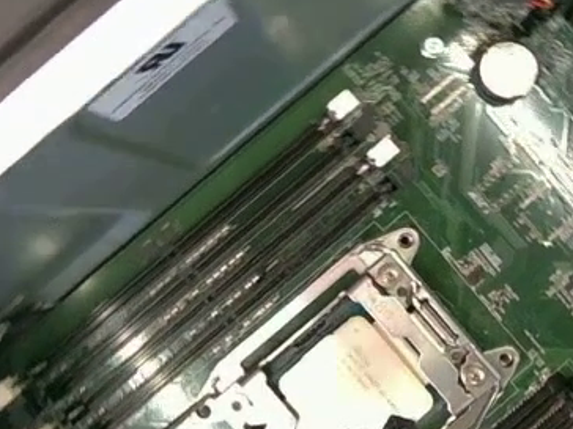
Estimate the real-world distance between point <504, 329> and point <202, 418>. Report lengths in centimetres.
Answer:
Between point <504, 329> and point <202, 418>, the distance is 11.3 cm.
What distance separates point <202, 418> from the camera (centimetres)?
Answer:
Point <202, 418> appears at a camera distance of 22.6 cm.
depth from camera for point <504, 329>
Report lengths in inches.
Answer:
Looking through the camera, point <504, 329> is about 8.6 in away.
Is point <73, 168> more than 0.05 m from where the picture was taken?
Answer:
Yes.
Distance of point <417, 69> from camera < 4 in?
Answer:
No.
